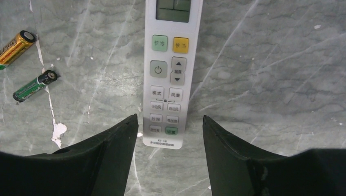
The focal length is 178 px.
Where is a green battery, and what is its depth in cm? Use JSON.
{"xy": [33, 86], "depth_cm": 14.7}
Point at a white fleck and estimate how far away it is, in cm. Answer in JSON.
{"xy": [58, 129], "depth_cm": 17.7}
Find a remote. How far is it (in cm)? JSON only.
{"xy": [171, 74], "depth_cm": 12.5}
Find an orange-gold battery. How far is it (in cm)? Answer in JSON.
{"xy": [14, 46], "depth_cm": 13.3}
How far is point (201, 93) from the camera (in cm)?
15.4
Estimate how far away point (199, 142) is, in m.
0.176
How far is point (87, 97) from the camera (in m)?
0.160
